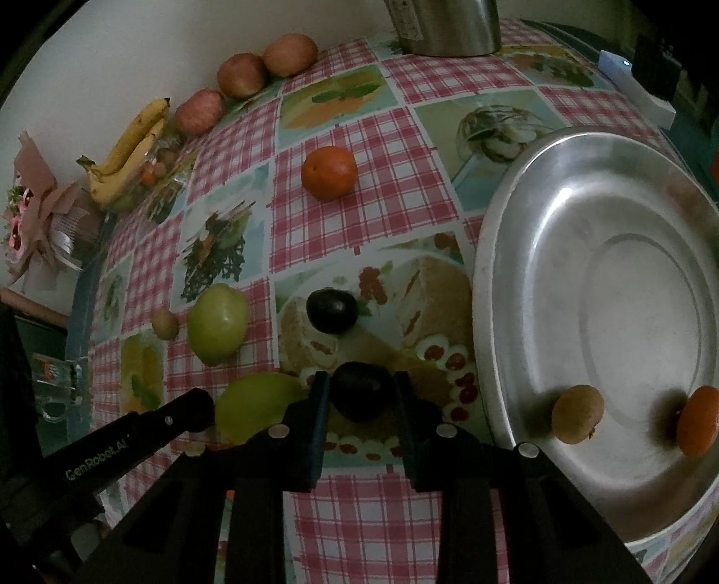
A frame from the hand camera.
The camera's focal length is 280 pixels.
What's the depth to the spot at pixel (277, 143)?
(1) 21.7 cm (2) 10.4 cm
1
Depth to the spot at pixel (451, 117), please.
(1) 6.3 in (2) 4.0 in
1
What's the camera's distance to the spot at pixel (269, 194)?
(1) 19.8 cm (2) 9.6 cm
1
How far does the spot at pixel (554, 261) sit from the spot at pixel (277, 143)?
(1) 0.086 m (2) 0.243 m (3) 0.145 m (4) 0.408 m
2
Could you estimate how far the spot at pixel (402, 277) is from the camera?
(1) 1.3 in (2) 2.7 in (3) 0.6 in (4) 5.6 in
4
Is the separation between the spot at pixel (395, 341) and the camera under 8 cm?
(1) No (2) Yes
1
